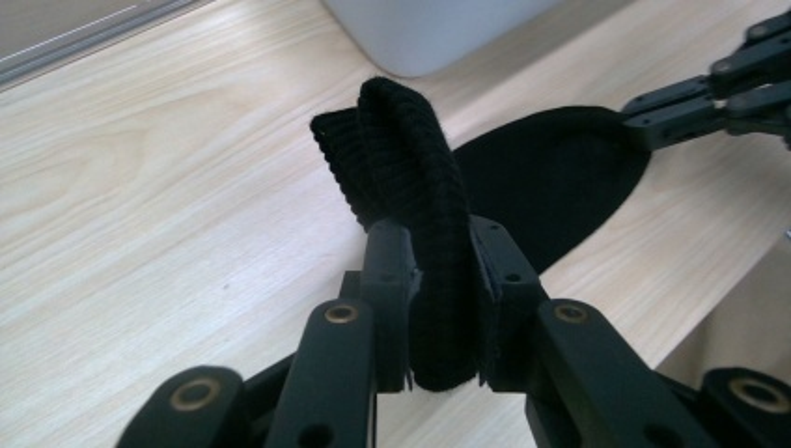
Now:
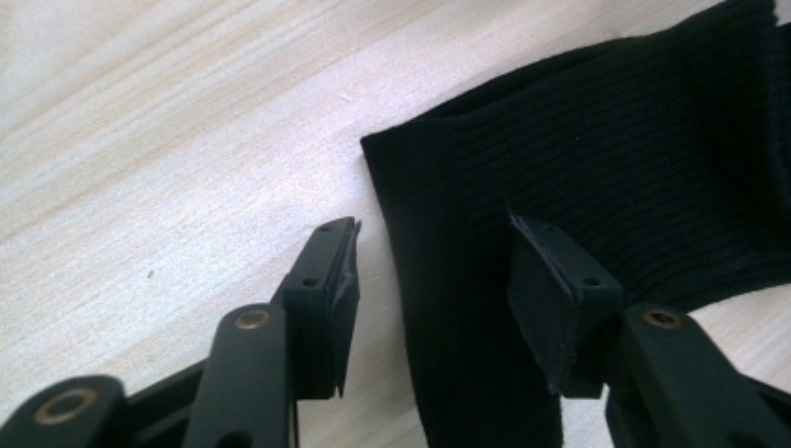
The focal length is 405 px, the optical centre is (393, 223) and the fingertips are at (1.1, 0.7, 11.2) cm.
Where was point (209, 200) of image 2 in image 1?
[262, 241]
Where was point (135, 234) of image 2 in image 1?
[216, 262]
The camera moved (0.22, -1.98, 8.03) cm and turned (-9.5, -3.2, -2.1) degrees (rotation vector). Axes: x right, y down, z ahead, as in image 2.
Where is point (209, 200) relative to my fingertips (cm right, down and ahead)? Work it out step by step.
Same point in image 1: (262, 241)
Lens distortion: small
Corrected for the turn = (262, 241) rotated by (9.5, 3.2, 2.1) degrees = (286, 169)
Shift in x = 286 − 209 = 77 px
Pixels from centre = 286 − 393 = -107 px
Depth = (focal length × move right − pixels from centre × move ahead) ÷ shift = (405 × 0.22 − (-107) × 8.03) ÷ 77 = (89.1 − (-859.21)) ÷ 77 = 948.31 ÷ 77 = 12.3 cm
Right of the camera = (x − centre x) × depth ÷ focal length = (209 − 393) × 12.3 ÷ 405 = -5.6 cm
Down from the camera = (y − centre y) × depth ÷ focal length = (200 − 223) × 12.3 ÷ 405 = -0.7 cm
Offset = (right, down, depth) − fingertips = (-5.6, -0.7, 12.3) − (1.1, 0.7, 11.2) = (-6.7, -1.4, 1.1) cm
If I closed now, would that point be between the fingertips? no
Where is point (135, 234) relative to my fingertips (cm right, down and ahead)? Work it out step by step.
Same point in image 1: (216, 262)
Lens distortion: small
Corrected for the turn = (216, 262) rotated by (9.5, 3.2, 2.1) degrees = (242, 189)
Shift in x = 242 − 135 = 107 px
Pixels from centre = 242 − 393 = -151 px
Depth = (focal length × move right − pixels from centre × move ahead) ÷ shift = (405 × 0.22 − (-151) × 8.03) ÷ 107 = (89.1 − (-1212.53)) ÷ 107 = 1301.63 ÷ 107 = 12.2 cm
Right of the camera = (x − centre x) × depth ÷ focal length = (135 − 393) × 12.2 ÷ 405 = -7.8 cm
Down from the camera = (y − centre y) × depth ÷ focal length = (234 − 223) × 12.2 ÷ 405 = 0.3 cm
Offset = (right, down, depth) − fingertips = (-7.8, 0.3, 12.2) − (1.1, 0.7, 11.2) = (-8.9, -0.4, 1.0) cm
If I closed now, would that point be between the fingertips? no
